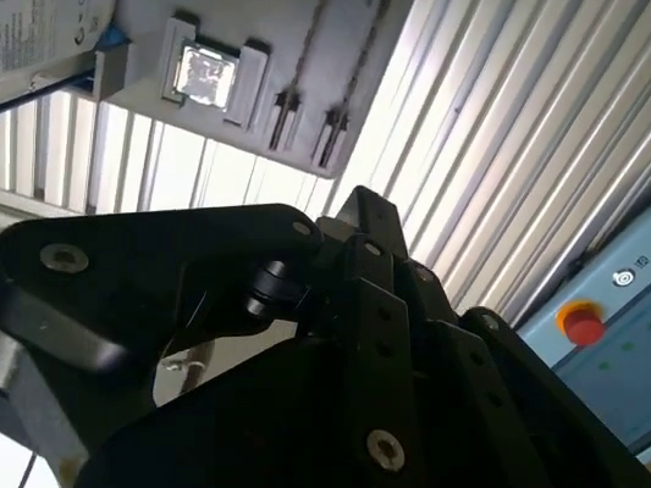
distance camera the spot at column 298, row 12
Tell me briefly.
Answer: Along the camera's viewing axis, the spot at column 298, row 12 is 30 cm out.
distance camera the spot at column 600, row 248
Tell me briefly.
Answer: Along the camera's viewing axis, the spot at column 600, row 248 is 39 cm out.
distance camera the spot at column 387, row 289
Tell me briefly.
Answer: Along the camera's viewing axis, the spot at column 387, row 289 is 11 cm out.
